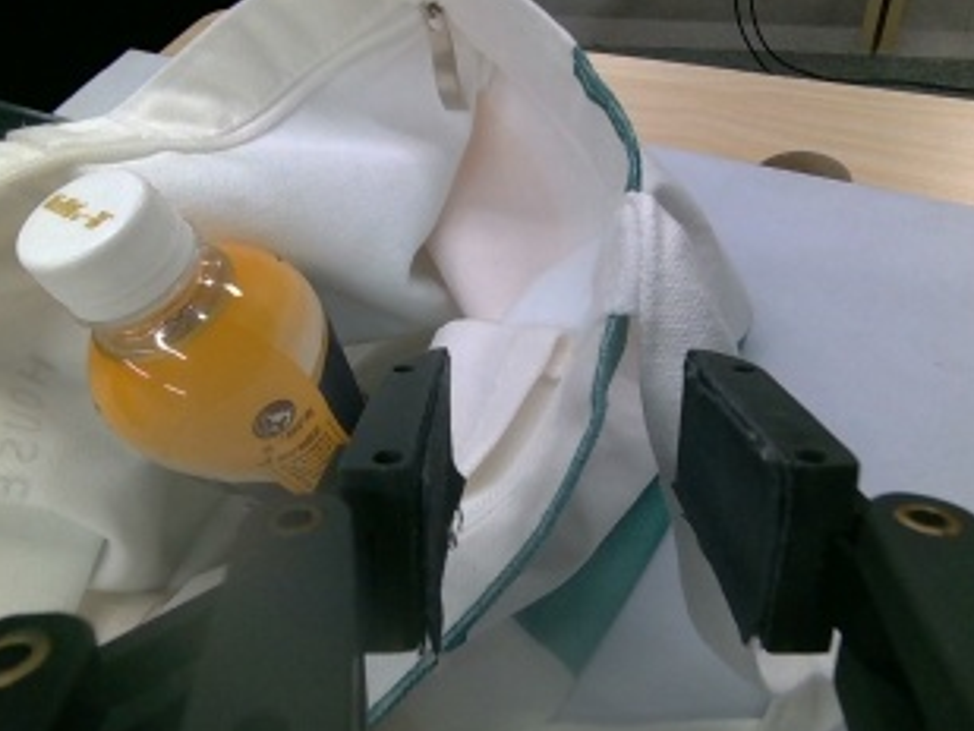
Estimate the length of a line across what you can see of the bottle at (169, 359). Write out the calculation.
Actual span: about 5.6 cm
Opposite edges: (123, 440), (237, 240)
Span in the image = sqrt((237 - 123)^2 + (440 - 240)^2) = 230 px
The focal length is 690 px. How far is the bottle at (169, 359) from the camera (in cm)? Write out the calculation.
Depth = focal length * actual span / span in the image = 690 * 5.6 / 230 = 16.8 cm
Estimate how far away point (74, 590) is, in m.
0.204
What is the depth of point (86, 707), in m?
0.054
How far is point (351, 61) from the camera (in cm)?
20.4
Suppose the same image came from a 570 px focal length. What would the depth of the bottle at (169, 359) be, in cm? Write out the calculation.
Depth = focal length * actual span / span in the image = 570 * 5.6 / 230 = 13.9 cm
